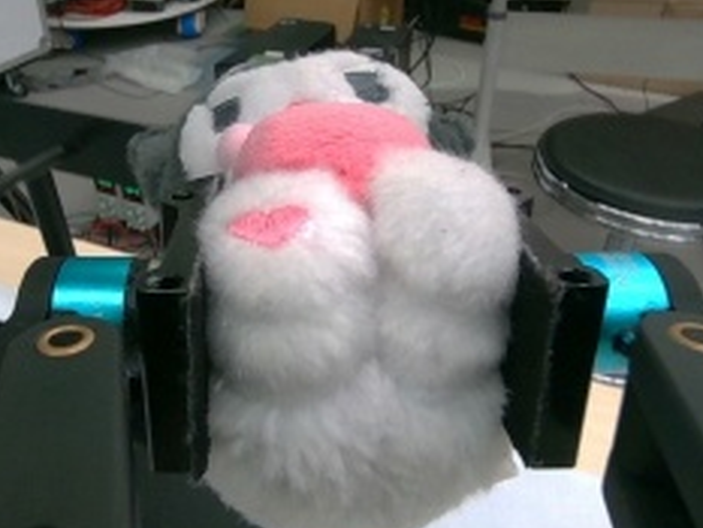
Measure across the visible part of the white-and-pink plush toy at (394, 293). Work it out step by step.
Actual span: about 3.9 cm
Edges: (208, 308), (515, 284)
Span in pixels = sqrt((515 - 208)^2 + (308 - 284)^2) = 308 px
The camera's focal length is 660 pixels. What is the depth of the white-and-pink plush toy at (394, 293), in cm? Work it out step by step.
Depth = focal length * actual span / span in pixels = 660 * 3.9 / 308 = 8.4 cm
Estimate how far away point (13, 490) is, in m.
0.049
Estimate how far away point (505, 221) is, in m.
0.086
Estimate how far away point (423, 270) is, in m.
0.079
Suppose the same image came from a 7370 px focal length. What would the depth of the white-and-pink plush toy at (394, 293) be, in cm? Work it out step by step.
Depth = focal length * actual span / span in pixels = 7370 * 3.9 / 308 = 93.3 cm
